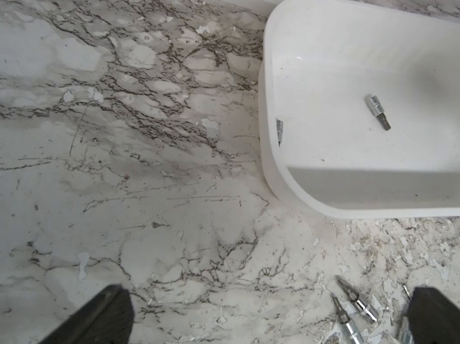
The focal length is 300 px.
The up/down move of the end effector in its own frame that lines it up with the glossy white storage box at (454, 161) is 8 cm down.
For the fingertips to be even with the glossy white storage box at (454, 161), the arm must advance 20 cm.
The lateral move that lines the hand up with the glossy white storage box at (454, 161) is 19 cm right.
